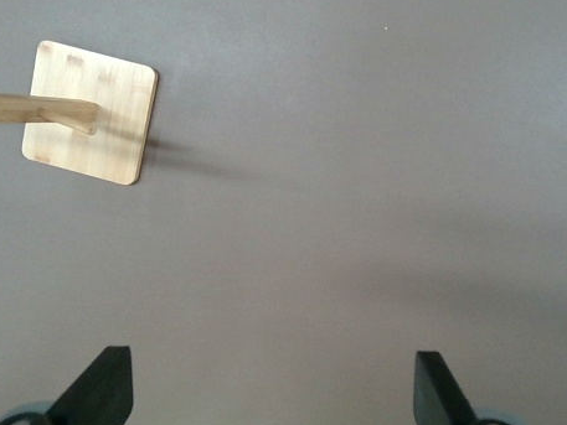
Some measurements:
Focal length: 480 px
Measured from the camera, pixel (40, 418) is 11.4 cm away.
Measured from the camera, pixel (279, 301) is 67.4 cm away.
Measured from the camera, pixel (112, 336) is 70.9 cm away.
